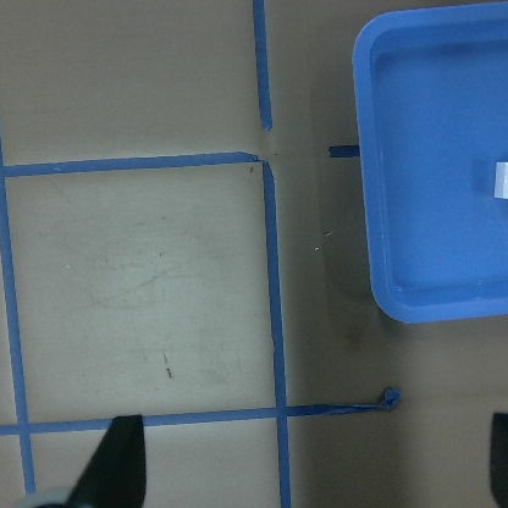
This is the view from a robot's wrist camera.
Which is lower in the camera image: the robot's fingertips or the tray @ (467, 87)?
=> The robot's fingertips are lower in the camera image.
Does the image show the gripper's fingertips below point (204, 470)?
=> No.
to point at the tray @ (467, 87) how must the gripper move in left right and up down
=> Before approaching the tray, the arm must first move 158 mm right and 137 mm up.
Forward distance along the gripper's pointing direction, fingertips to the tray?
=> The approach depth from the fingertips to the tray is about 363 mm.
